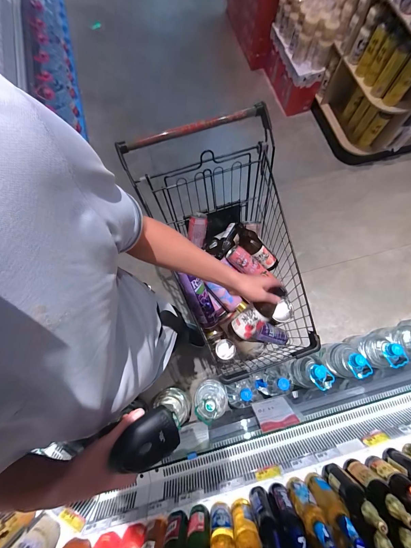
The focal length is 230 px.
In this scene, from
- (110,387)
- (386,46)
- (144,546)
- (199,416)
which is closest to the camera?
(110,387)

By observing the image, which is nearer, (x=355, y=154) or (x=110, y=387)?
(x=110, y=387)

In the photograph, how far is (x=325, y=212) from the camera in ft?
5.375

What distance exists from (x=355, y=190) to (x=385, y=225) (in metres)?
0.337

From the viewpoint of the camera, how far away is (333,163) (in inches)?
70.39

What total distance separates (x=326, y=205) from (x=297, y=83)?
941 mm

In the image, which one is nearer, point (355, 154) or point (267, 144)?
point (267, 144)

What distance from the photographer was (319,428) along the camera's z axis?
99.6 centimetres

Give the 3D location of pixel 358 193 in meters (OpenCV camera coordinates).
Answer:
(1.129, -0.594, 1.715)

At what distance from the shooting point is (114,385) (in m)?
0.317

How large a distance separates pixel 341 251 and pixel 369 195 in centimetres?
50.6

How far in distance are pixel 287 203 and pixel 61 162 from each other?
1681 millimetres

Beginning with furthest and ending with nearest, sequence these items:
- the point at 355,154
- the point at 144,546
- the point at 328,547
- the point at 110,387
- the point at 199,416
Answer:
the point at 355,154 → the point at 199,416 → the point at 144,546 → the point at 328,547 → the point at 110,387

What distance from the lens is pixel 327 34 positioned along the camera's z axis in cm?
142.4

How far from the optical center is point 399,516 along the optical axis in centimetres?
63.3

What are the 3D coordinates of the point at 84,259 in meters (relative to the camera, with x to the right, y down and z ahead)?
(-0.108, -0.013, 0.207)

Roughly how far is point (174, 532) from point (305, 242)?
5.143 feet

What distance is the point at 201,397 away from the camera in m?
1.044

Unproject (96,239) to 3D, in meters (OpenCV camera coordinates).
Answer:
(-0.099, -0.031, 0.212)

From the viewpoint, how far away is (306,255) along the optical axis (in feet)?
5.169

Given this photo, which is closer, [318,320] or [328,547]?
[328,547]

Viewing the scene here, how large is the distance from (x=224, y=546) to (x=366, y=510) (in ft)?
1.409

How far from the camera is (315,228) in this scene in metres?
1.610
